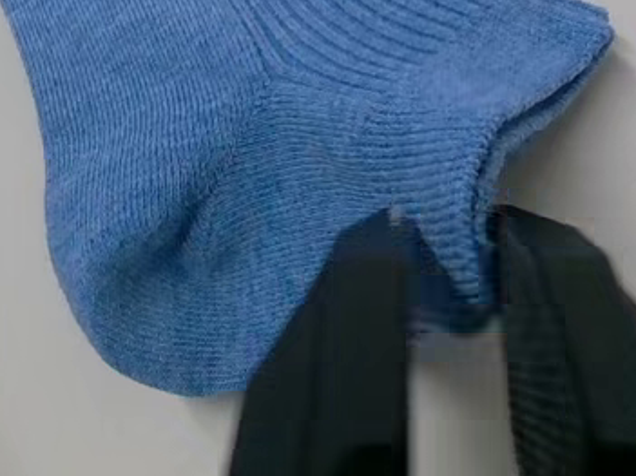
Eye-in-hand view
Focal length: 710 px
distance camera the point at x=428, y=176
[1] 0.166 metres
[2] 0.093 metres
2
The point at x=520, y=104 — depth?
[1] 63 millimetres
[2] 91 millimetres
2
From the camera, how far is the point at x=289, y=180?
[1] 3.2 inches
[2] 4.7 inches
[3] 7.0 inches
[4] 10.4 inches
2
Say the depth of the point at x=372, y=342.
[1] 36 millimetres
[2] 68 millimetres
2
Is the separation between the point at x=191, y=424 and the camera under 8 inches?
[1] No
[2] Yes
2
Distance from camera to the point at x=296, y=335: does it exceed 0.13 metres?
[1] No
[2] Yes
1
